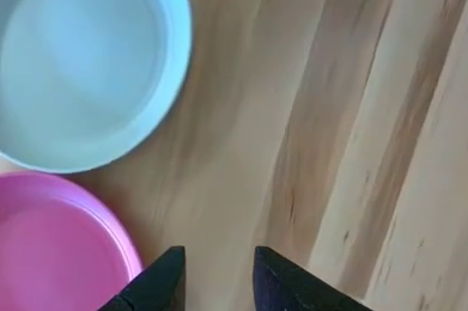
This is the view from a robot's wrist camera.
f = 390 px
The magenta plate at column 34, row 258 sits 256 millimetres from the gripper's fingertips.
